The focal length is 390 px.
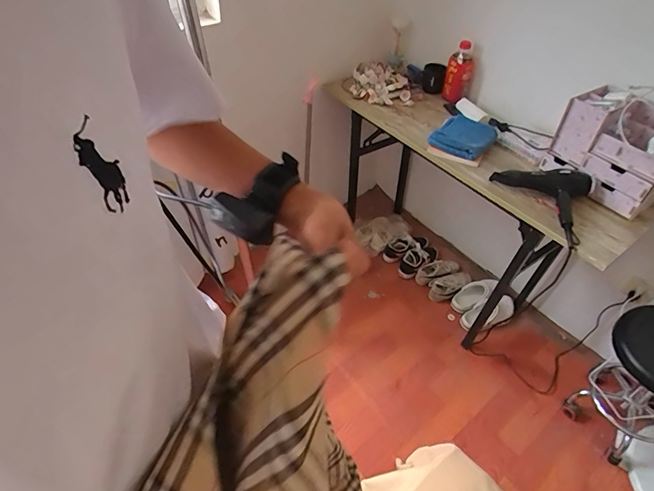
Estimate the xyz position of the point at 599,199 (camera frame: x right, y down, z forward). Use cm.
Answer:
(76.1, -12.9, 104.1)

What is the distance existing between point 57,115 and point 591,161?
1.213 m

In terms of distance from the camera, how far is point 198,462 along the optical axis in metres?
0.312

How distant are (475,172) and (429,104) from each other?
0.447m

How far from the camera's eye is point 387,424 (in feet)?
4.421

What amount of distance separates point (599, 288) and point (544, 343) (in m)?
0.308

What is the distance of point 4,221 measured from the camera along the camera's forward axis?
18.2cm

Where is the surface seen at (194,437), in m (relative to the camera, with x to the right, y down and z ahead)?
(-0.103, 0.150, 0.313)

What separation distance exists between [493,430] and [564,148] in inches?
37.41

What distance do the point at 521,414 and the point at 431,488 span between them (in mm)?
690

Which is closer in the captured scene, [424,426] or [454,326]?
[424,426]

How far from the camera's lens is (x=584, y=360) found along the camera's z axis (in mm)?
1442

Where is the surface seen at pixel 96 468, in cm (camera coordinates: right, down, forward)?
(-13.6, 13.2, 24.1)

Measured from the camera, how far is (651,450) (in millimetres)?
1217

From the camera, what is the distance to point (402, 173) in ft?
6.561

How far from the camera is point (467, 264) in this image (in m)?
1.801

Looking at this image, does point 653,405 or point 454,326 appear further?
point 454,326

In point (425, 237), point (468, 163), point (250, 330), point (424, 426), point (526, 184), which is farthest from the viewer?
point (425, 237)

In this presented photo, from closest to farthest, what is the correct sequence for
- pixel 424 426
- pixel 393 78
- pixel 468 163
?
pixel 468 163 < pixel 424 426 < pixel 393 78

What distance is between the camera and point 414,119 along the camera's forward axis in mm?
1397

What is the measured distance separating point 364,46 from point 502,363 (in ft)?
4.402

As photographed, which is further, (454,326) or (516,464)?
(454,326)

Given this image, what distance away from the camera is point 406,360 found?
1544 millimetres
